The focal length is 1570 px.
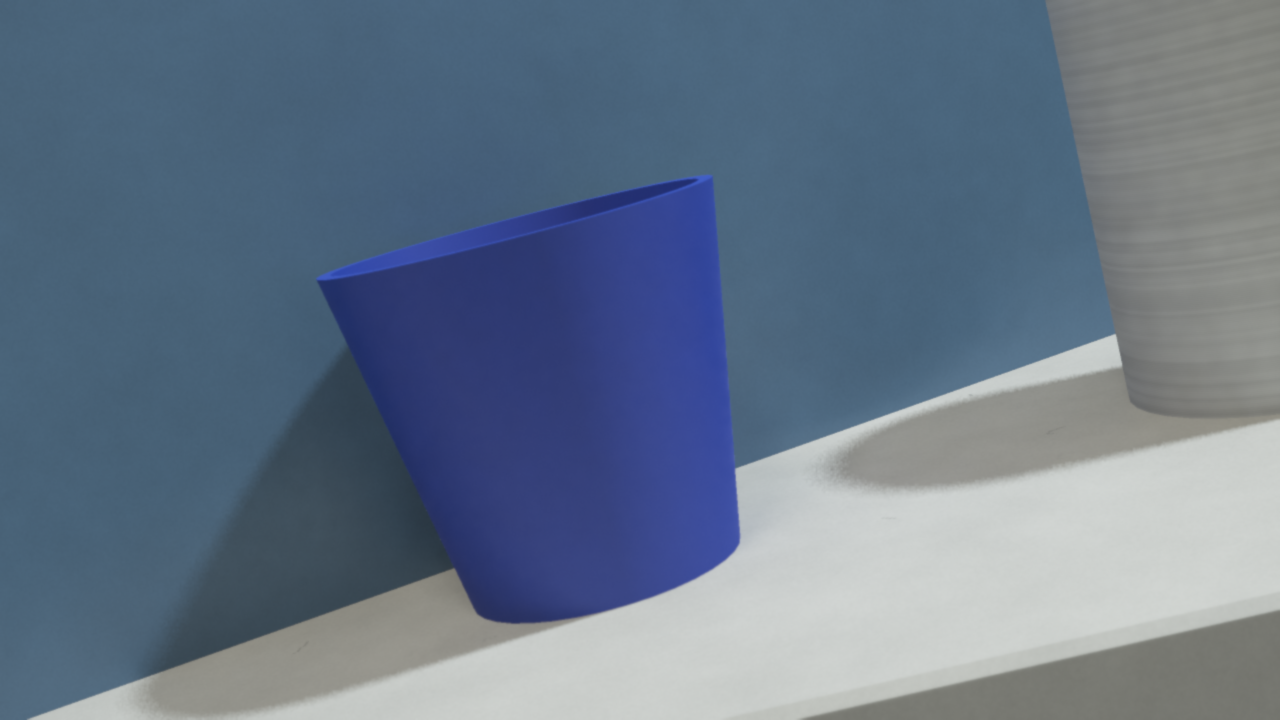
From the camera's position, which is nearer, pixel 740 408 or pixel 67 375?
pixel 67 375

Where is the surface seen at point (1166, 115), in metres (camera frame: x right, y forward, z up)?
(0.110, 0.330, 0.051)

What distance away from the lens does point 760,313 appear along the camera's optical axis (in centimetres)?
40.9

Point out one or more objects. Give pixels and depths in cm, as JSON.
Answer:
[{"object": "cup", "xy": [559, 397], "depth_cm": 30.2}]

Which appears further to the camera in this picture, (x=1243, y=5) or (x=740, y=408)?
(x=740, y=408)

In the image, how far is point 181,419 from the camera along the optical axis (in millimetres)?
355

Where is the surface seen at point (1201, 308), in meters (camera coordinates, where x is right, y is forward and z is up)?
(0.120, 0.336, 0.011)

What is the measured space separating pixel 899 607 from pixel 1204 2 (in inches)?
5.57

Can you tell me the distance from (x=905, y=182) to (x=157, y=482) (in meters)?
0.207

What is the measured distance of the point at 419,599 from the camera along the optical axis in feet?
1.185

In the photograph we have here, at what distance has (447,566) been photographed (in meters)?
0.380

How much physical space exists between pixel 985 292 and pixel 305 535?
0.195 metres

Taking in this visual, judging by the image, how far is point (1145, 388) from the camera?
35.8cm

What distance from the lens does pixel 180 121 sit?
0.352 m

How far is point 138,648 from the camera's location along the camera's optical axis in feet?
1.162

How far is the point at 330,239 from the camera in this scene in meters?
0.366

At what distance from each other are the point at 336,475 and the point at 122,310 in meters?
0.061
